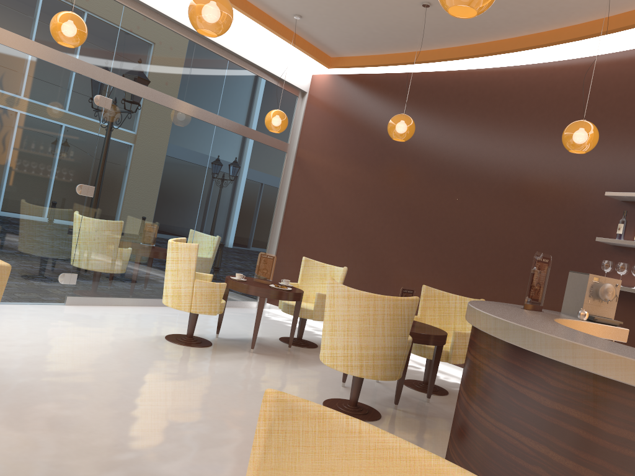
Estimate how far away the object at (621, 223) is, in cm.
521.6
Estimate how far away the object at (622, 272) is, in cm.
515.1
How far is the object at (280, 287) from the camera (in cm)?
590.6
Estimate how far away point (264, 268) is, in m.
6.07
